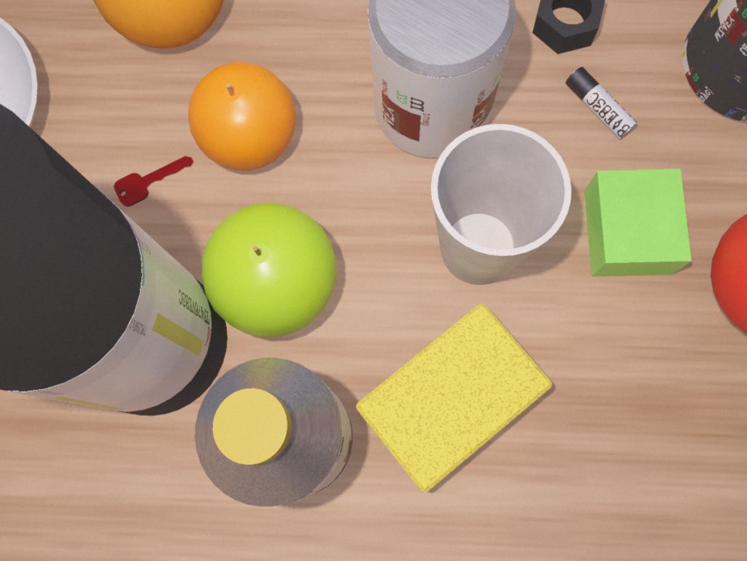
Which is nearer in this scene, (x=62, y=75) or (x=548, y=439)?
(x=548, y=439)

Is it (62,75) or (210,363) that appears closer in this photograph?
(210,363)

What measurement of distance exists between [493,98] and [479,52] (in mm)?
70

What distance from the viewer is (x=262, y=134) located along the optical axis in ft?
1.411

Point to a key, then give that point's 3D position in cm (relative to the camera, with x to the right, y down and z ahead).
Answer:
[141,184], at (-14.5, -6.0, 47.3)

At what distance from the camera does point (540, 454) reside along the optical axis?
0.431 metres

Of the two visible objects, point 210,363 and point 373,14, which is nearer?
point 373,14

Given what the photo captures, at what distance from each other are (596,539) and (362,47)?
33.0 cm

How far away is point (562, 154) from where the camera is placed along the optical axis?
1.550 feet

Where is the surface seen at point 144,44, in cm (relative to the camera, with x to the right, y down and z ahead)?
(-14.2, -14.6, 47.0)

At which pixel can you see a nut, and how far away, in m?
[564, 32], 0.469 m

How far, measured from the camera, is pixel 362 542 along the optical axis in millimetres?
423

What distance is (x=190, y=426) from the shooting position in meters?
0.441

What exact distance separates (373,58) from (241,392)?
0.647 ft

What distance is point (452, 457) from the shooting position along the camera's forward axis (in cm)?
39.9

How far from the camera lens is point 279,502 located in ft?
1.100

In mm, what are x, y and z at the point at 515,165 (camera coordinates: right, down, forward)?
(74, -60, 396)

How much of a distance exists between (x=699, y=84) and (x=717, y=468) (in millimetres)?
229

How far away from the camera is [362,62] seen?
19.36 inches
